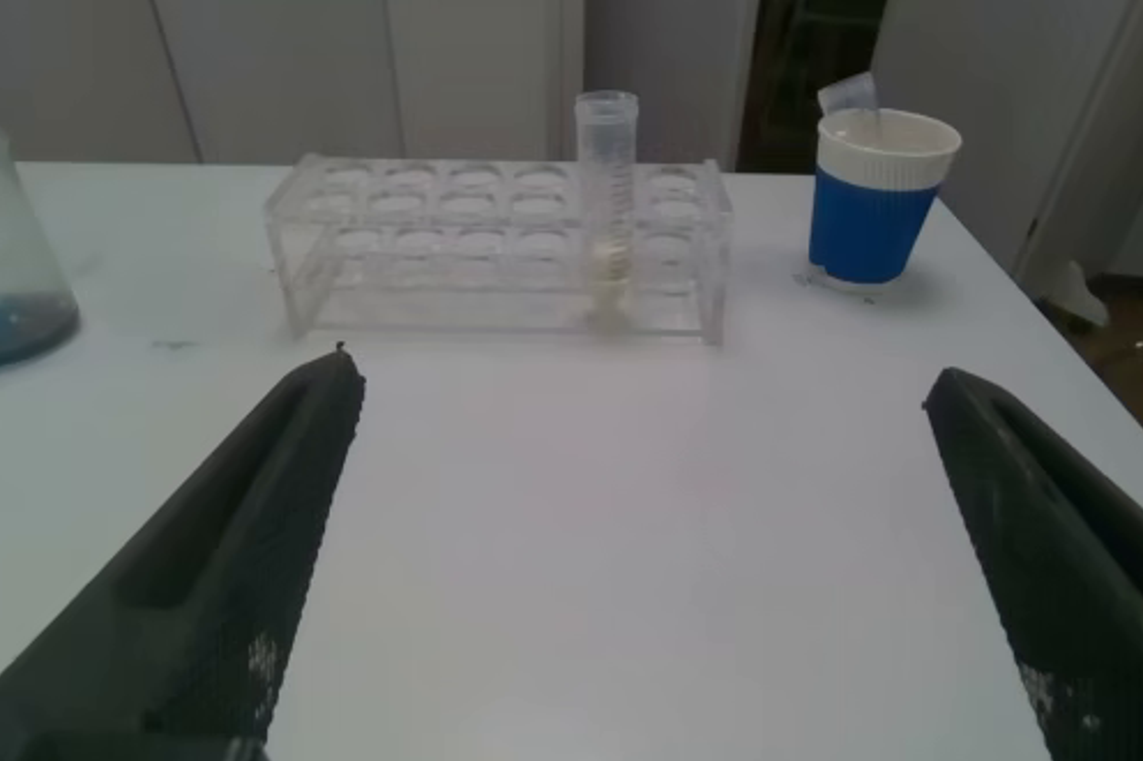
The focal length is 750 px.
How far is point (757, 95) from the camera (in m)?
2.649
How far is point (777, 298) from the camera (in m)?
0.454
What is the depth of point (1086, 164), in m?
1.474
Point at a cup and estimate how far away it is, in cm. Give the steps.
Pixel: (888, 148)
Edge pixels: (877, 288), (891, 111)
Size in pixels = √((891 - 877)² + (288 - 111)²) = 178 px
Physical size ≈ 10.2 cm
Distance = focal length · physical size / size in pixels = 750 · 10.2 / 178 = 43.0 cm
